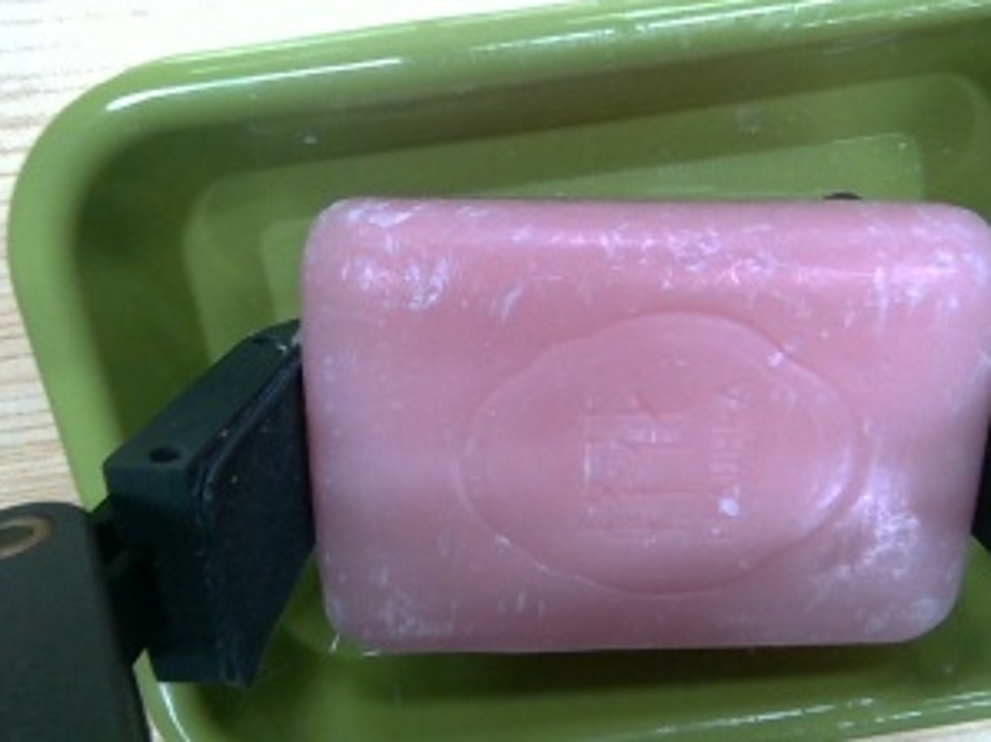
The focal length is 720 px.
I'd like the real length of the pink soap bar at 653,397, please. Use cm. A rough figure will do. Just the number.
7
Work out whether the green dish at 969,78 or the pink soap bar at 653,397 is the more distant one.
green dish
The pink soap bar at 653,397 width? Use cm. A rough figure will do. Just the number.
5
